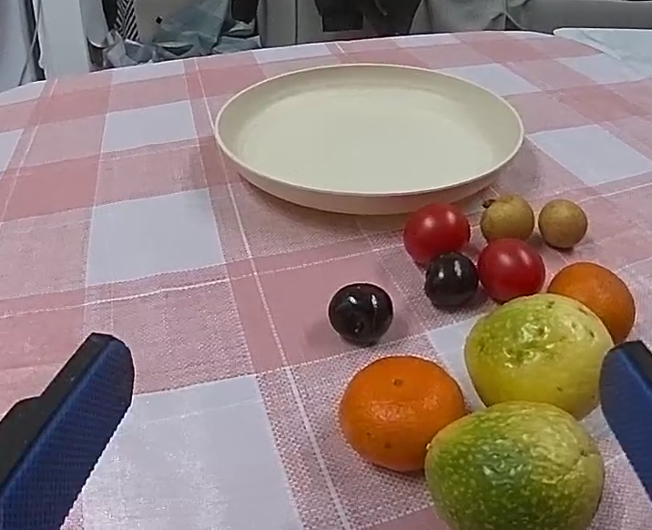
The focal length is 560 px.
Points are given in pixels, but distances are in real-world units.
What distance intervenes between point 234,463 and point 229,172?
7.97 inches

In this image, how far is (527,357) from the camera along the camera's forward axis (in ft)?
0.552

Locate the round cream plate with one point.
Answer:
[234,141]

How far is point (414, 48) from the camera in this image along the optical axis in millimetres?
531

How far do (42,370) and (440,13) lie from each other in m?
1.189

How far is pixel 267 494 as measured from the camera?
17.6cm

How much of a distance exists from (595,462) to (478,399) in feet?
0.222

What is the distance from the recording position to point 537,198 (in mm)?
308

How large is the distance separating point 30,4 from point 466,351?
4.523ft

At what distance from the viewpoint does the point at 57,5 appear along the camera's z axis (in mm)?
1145

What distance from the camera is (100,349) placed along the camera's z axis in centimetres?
10.3

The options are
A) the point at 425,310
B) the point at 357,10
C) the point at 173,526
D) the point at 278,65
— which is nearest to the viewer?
the point at 173,526

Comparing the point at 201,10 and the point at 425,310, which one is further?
the point at 201,10

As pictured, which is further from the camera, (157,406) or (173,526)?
(157,406)

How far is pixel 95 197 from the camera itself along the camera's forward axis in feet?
1.054

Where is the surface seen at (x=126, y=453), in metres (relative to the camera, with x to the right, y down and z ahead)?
(-0.072, 0.070, 0.187)

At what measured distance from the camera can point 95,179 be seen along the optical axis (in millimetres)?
338

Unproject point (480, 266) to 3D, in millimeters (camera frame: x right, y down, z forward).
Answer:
(67, 1, 239)
